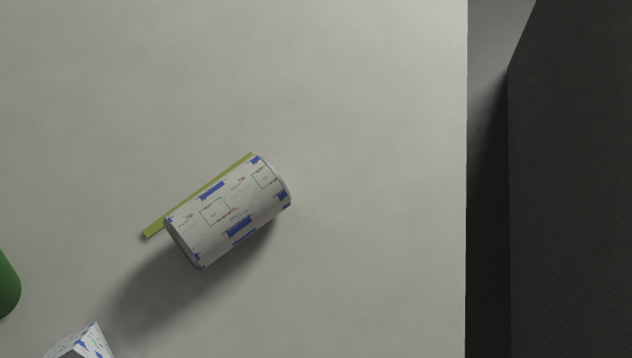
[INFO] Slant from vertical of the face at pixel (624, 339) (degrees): 0 deg
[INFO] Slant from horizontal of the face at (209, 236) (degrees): 37 deg
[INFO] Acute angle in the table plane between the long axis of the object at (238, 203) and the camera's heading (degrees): 52 deg
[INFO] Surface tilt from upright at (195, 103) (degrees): 90 deg
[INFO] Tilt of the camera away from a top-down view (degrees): 23 deg
